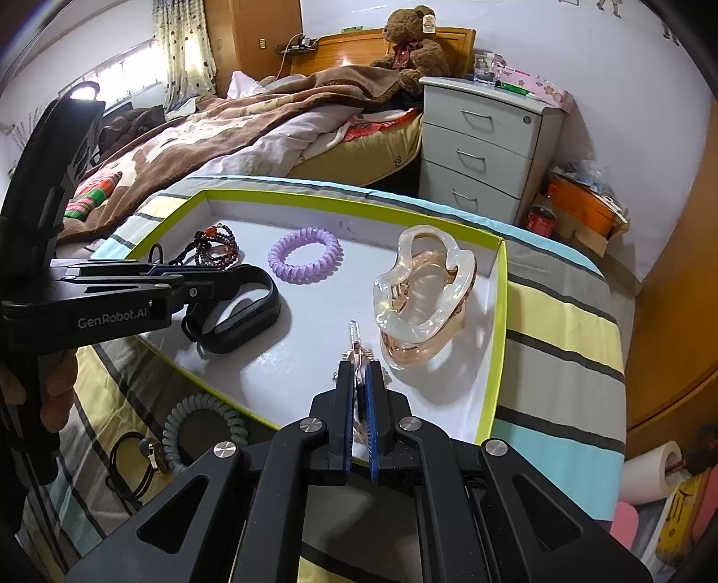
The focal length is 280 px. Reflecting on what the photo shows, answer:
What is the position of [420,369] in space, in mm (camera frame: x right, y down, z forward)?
(34, 37, 143)

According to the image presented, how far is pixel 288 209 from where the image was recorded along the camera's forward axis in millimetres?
218

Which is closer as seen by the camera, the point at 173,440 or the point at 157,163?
the point at 173,440

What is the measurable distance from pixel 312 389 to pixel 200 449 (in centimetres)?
7.3

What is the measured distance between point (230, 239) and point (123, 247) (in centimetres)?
19.0

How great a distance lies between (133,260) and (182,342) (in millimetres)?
68

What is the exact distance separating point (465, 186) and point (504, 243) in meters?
0.792

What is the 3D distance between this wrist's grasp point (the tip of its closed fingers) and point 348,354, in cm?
1.8

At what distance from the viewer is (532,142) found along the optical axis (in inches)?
21.72

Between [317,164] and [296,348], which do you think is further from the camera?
[317,164]

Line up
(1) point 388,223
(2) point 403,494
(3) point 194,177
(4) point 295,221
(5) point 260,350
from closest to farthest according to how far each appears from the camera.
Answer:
(2) point 403,494, (5) point 260,350, (1) point 388,223, (4) point 295,221, (3) point 194,177

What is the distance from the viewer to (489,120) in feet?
1.976

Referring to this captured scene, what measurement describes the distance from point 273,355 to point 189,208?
0.188 meters

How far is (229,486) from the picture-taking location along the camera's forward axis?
0.049 metres

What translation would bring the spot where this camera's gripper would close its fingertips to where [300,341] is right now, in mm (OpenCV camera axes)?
(-34, -13, 28)

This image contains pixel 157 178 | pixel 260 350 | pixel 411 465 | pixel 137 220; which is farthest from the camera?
pixel 157 178

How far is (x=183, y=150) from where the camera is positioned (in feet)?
1.908

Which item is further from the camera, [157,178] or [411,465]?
[157,178]

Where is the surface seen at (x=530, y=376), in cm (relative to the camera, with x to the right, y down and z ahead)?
(10.2, 4.4, 13.5)

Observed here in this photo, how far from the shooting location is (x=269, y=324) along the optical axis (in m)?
0.160

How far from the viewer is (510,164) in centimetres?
64.5

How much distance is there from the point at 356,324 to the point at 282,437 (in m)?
0.098

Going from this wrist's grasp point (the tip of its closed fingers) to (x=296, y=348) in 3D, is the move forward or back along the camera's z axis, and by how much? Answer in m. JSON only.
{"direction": "forward", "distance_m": 0.025}

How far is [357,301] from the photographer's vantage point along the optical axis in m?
0.175

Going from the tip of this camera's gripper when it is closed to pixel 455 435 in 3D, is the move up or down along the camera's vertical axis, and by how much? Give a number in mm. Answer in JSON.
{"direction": "down", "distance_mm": 30}

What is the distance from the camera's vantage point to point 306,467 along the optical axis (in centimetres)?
6.0

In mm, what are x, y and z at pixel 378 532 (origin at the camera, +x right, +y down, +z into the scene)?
(10, 104, 91)
